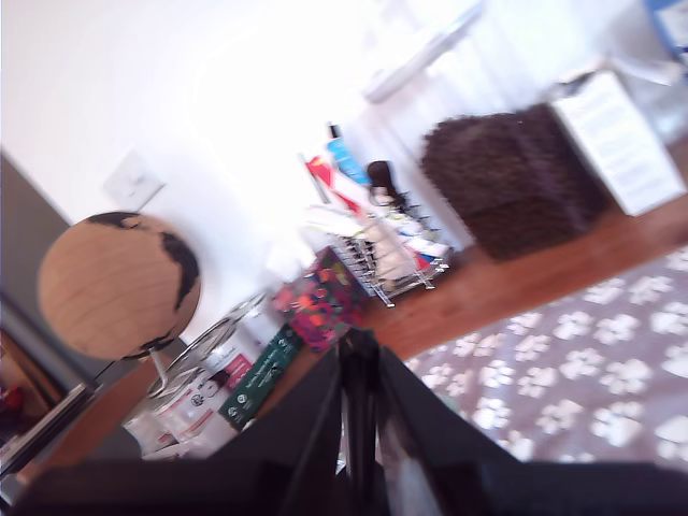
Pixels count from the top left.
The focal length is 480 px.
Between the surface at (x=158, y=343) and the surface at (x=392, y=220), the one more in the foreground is the surface at (x=392, y=220).
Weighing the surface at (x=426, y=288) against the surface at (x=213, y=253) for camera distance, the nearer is the surface at (x=426, y=288).
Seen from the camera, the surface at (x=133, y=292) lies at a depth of 759 millimetres.
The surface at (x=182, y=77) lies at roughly 791 millimetres from the camera.
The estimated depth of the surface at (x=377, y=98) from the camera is 564 millimetres.
